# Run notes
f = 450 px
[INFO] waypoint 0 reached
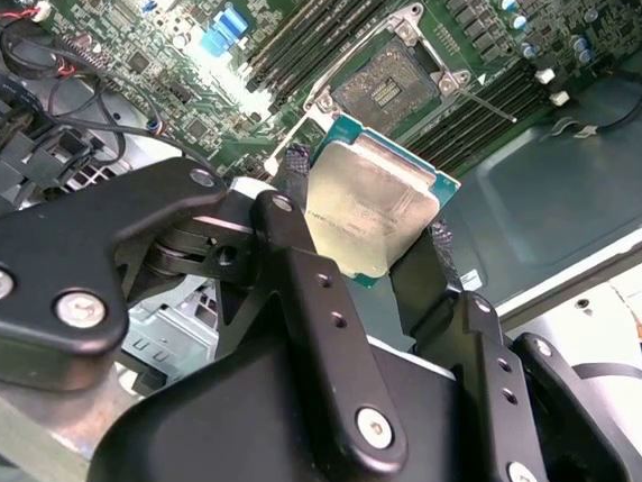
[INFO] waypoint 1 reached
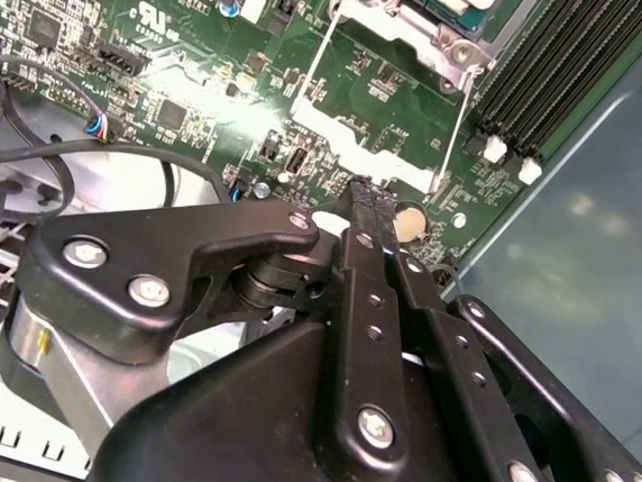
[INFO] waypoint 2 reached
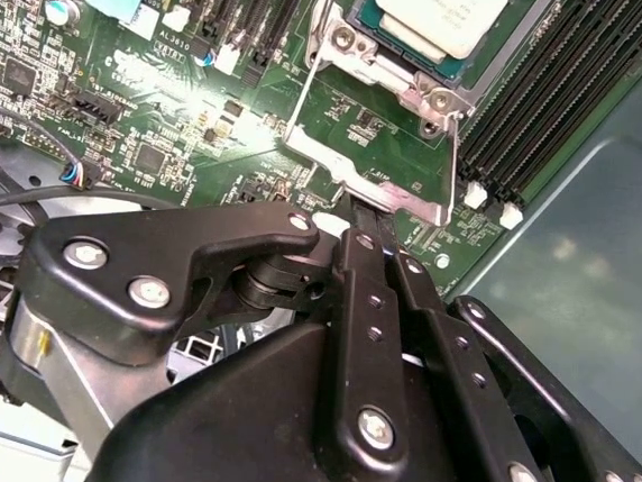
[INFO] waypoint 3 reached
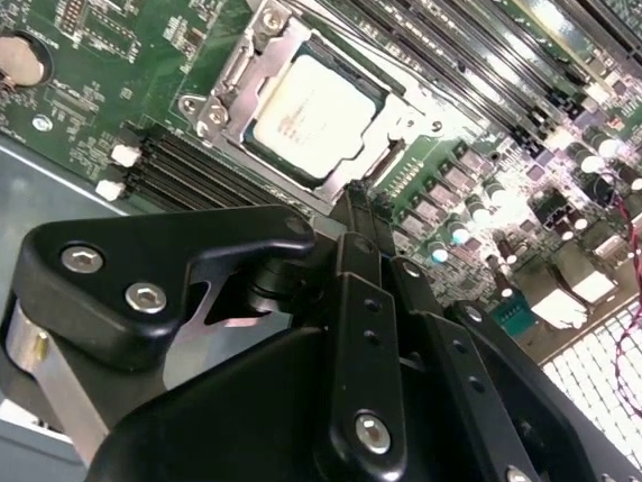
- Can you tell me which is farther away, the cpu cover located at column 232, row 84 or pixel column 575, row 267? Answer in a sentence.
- I'd go with pixel column 575, row 267.
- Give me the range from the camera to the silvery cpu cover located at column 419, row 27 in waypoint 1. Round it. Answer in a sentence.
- It's roughly 18 centimeters from the lens.
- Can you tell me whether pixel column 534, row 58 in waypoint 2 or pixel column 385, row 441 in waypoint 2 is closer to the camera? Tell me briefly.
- pixel column 385, row 441 in waypoint 2
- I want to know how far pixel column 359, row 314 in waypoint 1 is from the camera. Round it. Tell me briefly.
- Depth: 9 centimeters.
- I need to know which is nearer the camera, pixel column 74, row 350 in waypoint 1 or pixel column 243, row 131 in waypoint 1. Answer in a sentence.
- Pixel column 74, row 350 in waypoint 1 is closer.
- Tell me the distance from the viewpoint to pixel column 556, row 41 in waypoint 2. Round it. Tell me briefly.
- Depth: 17 centimeters.
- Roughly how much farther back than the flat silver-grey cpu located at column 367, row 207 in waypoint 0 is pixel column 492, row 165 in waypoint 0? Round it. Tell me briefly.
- 19 centimeters, approximately.
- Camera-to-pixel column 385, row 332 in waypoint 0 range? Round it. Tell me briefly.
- Roughly 29 centimeters.
